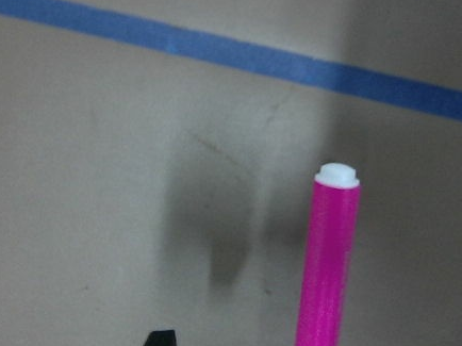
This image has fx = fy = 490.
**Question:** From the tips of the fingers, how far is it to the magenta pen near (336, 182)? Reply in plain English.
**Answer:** The magenta pen near (336, 182) lies roughly 5.1 centimeters from the fingertips.

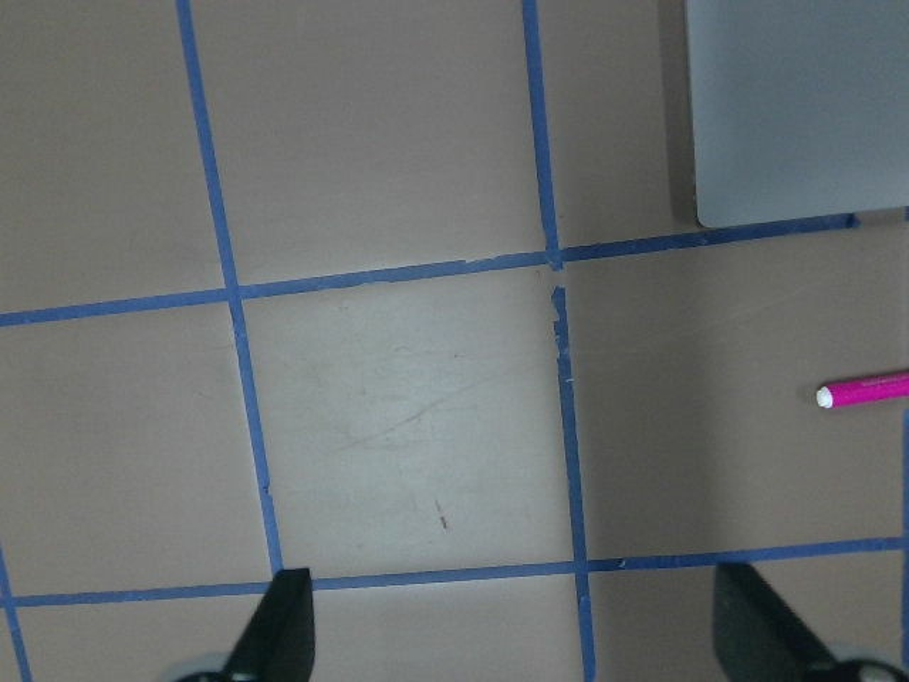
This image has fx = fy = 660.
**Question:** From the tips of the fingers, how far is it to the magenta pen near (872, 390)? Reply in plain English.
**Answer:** The magenta pen near (872, 390) lies roughly 40.6 centimeters from the fingertips.

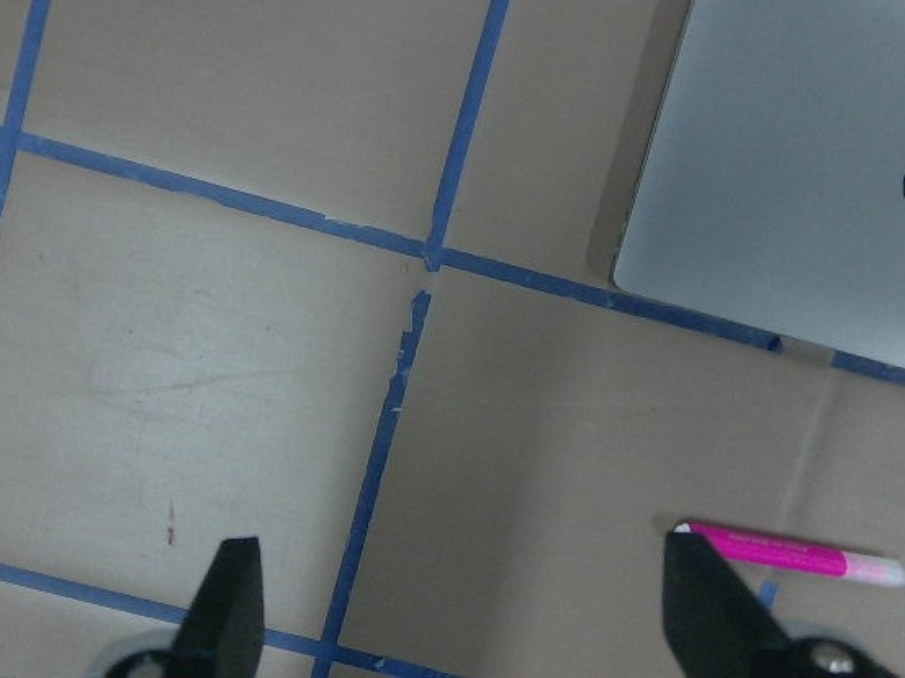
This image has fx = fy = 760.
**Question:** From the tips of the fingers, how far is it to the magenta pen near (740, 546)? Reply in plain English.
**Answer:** The magenta pen near (740, 546) lies roughly 33.7 centimeters from the fingertips.

